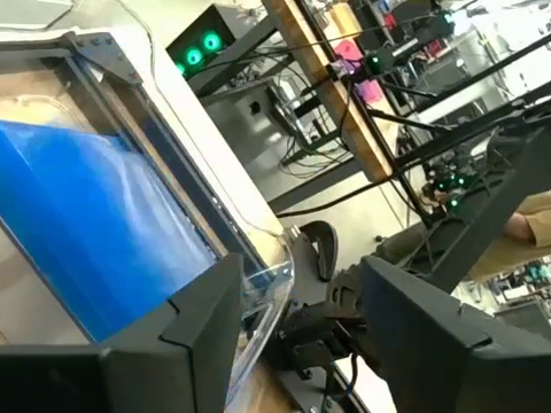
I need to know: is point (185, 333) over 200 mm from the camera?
No.

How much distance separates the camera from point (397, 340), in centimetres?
8.4 cm.

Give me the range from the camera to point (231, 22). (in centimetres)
178.6 cm.

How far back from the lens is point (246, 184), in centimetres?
51.5 cm.

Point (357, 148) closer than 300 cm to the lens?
Yes.

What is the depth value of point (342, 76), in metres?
1.377 m.

